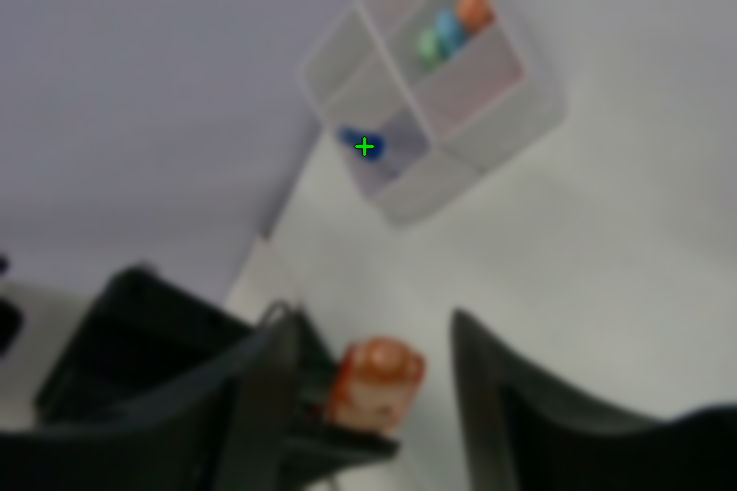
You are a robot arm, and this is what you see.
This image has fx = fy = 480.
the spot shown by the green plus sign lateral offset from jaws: 16 millimetres left
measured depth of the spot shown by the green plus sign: 411 millimetres
